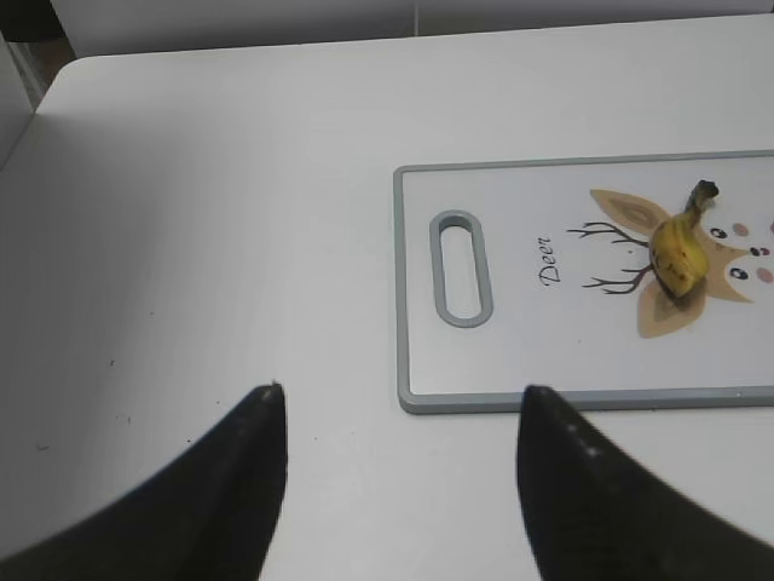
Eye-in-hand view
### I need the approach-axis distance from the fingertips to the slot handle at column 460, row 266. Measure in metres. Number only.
0.316

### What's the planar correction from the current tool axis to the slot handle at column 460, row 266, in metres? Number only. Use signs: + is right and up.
[0.047, -0.079]

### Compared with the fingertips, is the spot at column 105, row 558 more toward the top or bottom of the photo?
bottom

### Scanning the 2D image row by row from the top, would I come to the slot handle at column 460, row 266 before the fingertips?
yes

